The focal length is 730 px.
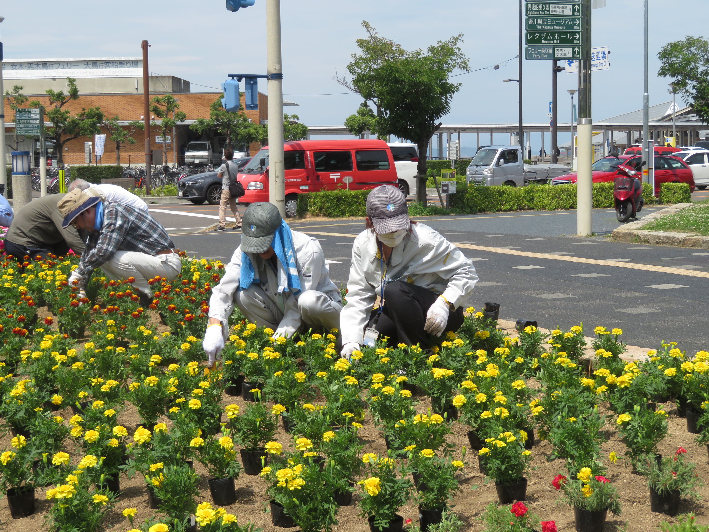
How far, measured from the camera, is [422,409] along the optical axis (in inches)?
152

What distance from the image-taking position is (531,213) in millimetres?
19391

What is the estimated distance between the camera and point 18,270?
7.46m

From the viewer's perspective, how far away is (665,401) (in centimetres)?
378

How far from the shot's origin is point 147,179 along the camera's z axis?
1166 inches

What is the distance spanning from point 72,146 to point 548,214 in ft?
145

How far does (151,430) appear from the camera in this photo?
3604 mm

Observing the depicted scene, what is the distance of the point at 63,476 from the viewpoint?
9.32ft

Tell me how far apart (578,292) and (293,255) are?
4050mm

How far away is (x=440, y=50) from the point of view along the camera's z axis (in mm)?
19859

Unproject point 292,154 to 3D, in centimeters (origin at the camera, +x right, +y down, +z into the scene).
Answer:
(-170, -307, 2006)

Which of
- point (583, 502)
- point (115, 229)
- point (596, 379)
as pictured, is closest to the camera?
point (583, 502)

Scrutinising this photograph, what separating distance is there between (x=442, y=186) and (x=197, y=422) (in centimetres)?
1632

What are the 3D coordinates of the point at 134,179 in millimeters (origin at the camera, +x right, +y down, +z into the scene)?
(-9491, -3710, 31312)

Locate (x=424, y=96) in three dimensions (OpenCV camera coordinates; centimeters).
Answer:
(187, -451, 1933)

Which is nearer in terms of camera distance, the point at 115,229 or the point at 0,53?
the point at 115,229

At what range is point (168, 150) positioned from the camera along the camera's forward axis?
5341 centimetres

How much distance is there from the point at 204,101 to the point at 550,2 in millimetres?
44513

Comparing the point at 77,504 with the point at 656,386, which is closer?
the point at 77,504

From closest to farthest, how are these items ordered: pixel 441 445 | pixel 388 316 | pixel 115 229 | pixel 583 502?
pixel 583 502 < pixel 441 445 < pixel 388 316 < pixel 115 229

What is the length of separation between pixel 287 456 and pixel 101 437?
0.78 m

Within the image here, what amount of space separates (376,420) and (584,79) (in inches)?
427

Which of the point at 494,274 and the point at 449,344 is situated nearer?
the point at 449,344
